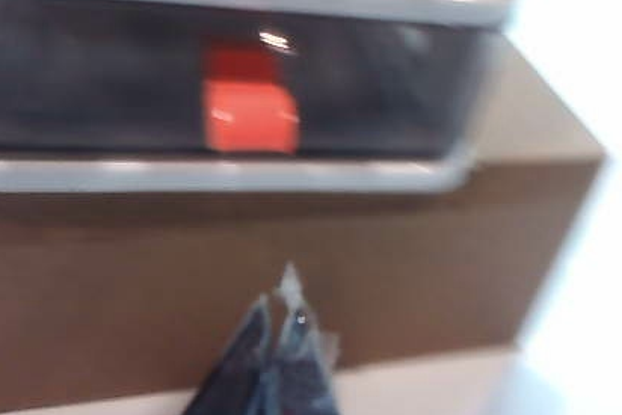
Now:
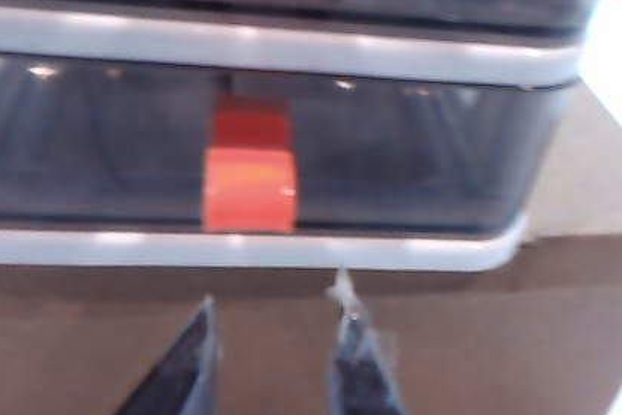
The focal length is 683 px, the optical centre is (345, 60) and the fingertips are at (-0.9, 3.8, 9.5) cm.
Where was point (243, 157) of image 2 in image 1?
[243, 90]
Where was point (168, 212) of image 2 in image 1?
[170, 141]
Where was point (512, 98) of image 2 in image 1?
[460, 39]
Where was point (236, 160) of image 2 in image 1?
[239, 93]
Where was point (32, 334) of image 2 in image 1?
[34, 260]
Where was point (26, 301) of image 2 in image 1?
[30, 227]
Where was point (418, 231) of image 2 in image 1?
[382, 157]
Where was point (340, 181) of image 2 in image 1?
[314, 114]
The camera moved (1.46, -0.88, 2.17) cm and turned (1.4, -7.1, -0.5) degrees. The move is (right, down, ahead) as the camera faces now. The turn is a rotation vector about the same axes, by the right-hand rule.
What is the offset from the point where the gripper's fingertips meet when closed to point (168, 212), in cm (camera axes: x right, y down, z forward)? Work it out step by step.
In image 1: (170, 141)
Lens distortion: small
Corrected for the turn = (170, 141) rotated by (-1.4, 7.1, 0.5) degrees = (257, 155)
Shift in x = 257 - 168 = 89 px
Pixels from centre = 257 - 345 = -88 px
Depth = (focal length · move right - pixels from centre · move ahead) / shift = (683 · 1.46 - (-88) · 2.17) / 89 = (997.18 - (-190.96)) / 89 = 1188.14 / 89 = 13.3 cm
Right of the camera = (x - centre x) · depth / focal length = (168 - 345) · 13.3 / 683 = -3.4 cm
Down from the camera = (y - centre y) · depth / focal length = (212 - 60) · 13.3 / 683 = 3.0 cm
Offset = (right, down, depth) - fingertips = (-3.4, 3.0, 13.3) - (-0.9, 3.8, 9.5) = (-2.5, -0.8, 3.8) cm
Between the fingers? no
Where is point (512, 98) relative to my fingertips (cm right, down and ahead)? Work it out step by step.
In image 1: (460, 39)
Lens distortion: small
Corrected for the turn = (460, 39) rotated by (-1.4, 7.1, 0.5) degrees = (549, 57)
Shift in y = 57 - 98 = -41 px
Pixels from centre = 57 - 60 = -3 px
Depth = (focal length · move down - pixels from centre · move ahead) / shift = (683 · (-0.88) - (-3) · 2.17) / (-41) = (-601.04 - (-6.51)) / (-41) = -594.53 / (-41) = 14.5 cm
Right of the camera = (x - centre x) · depth / focal length = (512 - 345) · 14.5 / 683 = 3.5 cm
Down from the camera = (y - centre y) · depth / focal length = (98 - 60) · 14.5 / 683 = 0.8 cm
Offset = (right, down, depth) - fingertips = (3.5, 0.8, 14.5) - (-0.9, 3.8, 9.5) = (4.4, -3.0, 5.0) cm
Between the fingers? no
